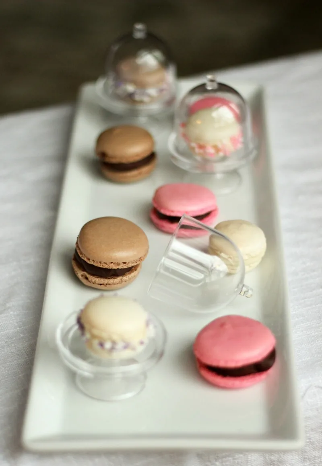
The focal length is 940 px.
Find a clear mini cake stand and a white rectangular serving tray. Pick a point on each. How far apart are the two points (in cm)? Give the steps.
Clear mini cake stand: at (212, 136), depth ≈ 65.7 cm
White rectangular serving tray: at (176, 375), depth ≈ 51.5 cm
Gap across the image ≈ 14.9 cm
Depth gap = 65.7 - 51.5 = 14.2 cm
Total distance = √(gap across the image² + depth gap²) = √(14.9² + 14.2²) = 20.6 cm
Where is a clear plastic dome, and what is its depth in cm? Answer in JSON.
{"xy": [199, 270], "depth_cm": 55.9}
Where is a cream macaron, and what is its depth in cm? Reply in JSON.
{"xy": [115, 326], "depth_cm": 49.1}
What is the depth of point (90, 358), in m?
0.503
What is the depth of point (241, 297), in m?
0.568
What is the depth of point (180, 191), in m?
0.624
